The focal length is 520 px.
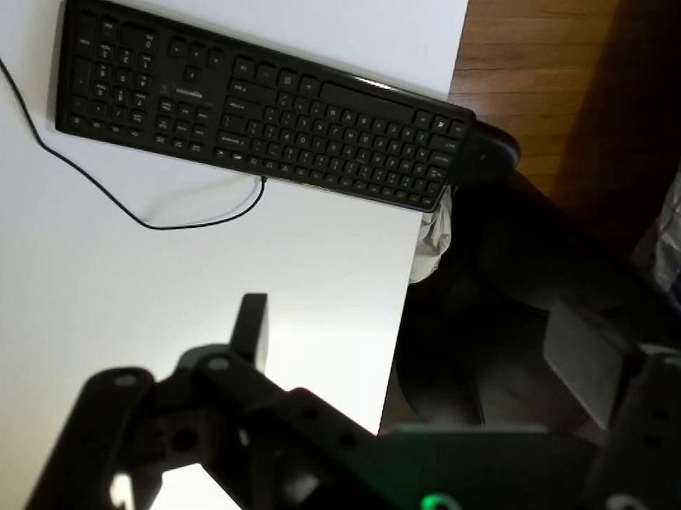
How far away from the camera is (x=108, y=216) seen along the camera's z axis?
598mm

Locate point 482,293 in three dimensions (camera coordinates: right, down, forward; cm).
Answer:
(26.1, 7.2, 98.1)

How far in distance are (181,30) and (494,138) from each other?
0.439m

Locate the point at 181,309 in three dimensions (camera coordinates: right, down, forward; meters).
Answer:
(-0.217, 0.075, 0.700)

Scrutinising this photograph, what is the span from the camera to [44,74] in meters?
0.500

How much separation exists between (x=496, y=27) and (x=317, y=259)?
94.5cm

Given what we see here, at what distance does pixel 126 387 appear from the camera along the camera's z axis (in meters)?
0.102

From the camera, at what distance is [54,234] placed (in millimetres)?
597

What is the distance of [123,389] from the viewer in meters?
0.101

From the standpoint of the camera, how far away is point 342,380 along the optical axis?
33.38 inches

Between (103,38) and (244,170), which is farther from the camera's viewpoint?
(244,170)

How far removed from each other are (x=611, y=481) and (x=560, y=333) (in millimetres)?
85

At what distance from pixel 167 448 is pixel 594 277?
83.4 centimetres

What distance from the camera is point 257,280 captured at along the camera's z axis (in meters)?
0.697

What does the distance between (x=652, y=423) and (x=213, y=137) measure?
52.7 cm

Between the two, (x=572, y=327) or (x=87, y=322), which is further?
(x=87, y=322)

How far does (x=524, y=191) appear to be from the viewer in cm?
99.0

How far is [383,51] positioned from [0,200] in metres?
0.454

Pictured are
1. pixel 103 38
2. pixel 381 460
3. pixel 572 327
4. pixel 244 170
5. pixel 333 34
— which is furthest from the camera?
pixel 244 170

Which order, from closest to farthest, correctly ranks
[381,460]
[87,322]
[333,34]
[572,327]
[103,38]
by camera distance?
[381,460] < [572,327] < [103,38] < [333,34] < [87,322]

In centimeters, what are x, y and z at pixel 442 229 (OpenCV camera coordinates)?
(17.4, -4.5, 91.3)

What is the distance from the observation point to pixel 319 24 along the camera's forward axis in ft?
1.753

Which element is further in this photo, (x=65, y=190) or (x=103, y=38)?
(x=65, y=190)
